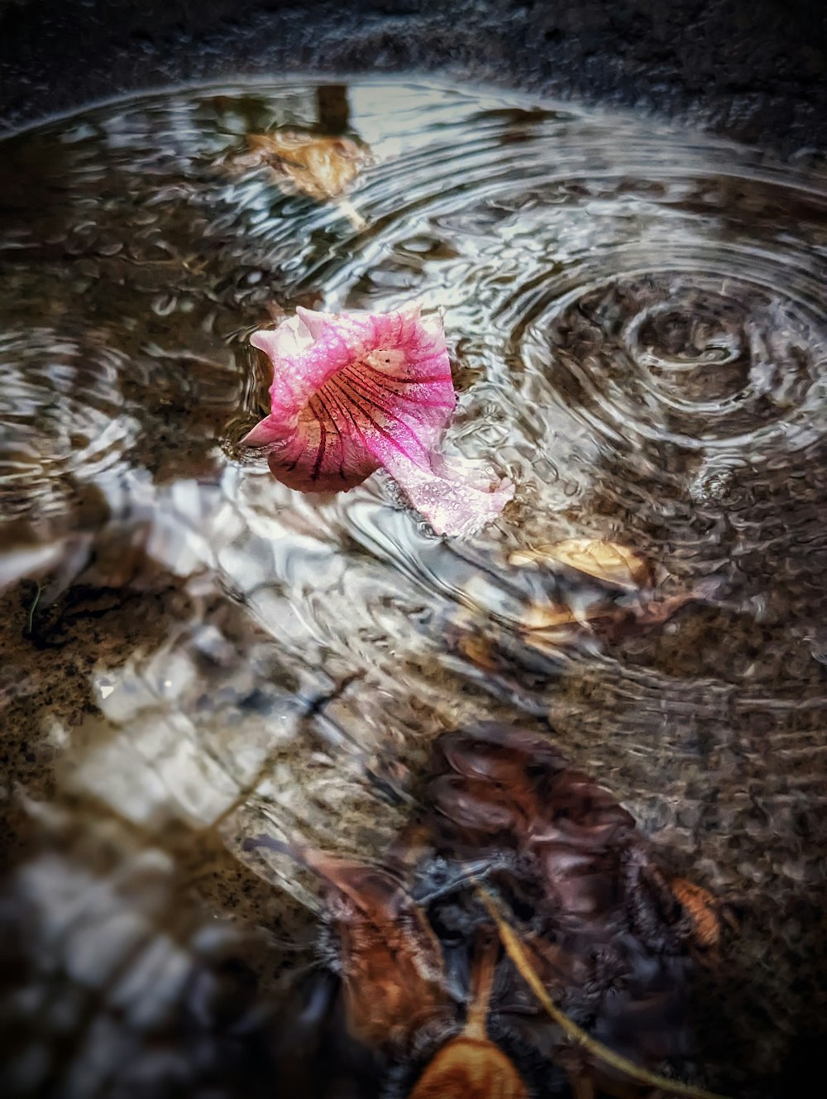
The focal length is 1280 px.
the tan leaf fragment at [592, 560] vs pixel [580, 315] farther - pixel [580, 315]
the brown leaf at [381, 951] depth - 19 cm
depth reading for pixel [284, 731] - 21 cm
